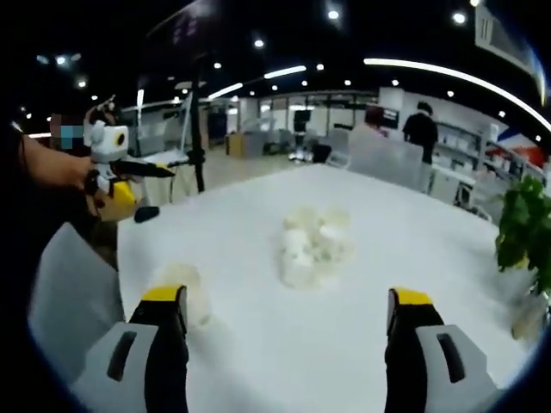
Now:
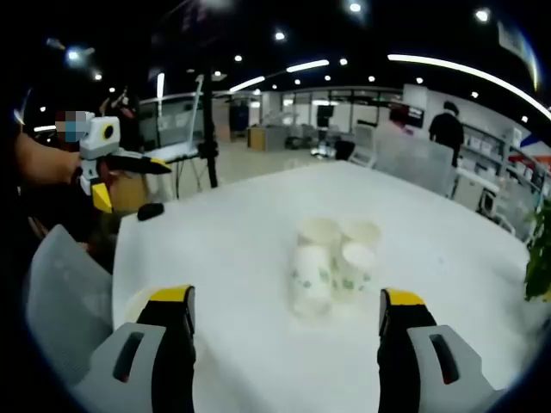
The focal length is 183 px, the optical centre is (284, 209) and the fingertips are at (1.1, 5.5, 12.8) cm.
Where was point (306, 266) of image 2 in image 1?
[293, 255]
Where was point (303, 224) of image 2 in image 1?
[288, 220]
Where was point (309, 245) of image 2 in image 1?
[295, 238]
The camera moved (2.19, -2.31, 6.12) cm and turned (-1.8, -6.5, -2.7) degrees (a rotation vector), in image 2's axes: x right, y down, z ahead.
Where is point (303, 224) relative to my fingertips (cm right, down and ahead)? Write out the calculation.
Match in image 1: (288, 220)
Lens distortion: small
Corrected for the turn = (288, 220) rotated by (1.8, 6.5, 2.7) degrees = (308, 215)
Disparity in y = 215 - 224 = -9 px, too small to triangulate
Depth ≈ 29.3 cm
Right of the camera ≈ 3.0 cm
Down from the camera ≈ 2.6 cm
From the fingertips = (right, down, depth) - fingertips = (3.0, 2.6, 29.3) - (1.1, 5.5, 12.8) = (1.9, -2.9, 16.5) cm
Between the fingers? no
